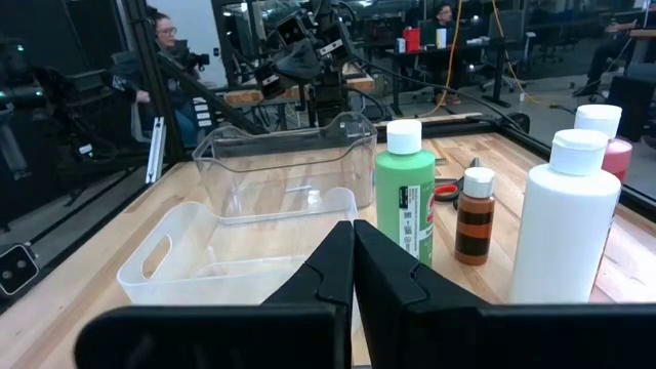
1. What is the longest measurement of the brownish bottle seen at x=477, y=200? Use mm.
103 millimeters.
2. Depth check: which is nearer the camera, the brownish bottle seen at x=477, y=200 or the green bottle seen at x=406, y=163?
The green bottle.
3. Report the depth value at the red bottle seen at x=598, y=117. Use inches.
9.7 inches.
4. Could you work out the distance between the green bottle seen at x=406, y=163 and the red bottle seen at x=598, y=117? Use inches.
5.8 inches.
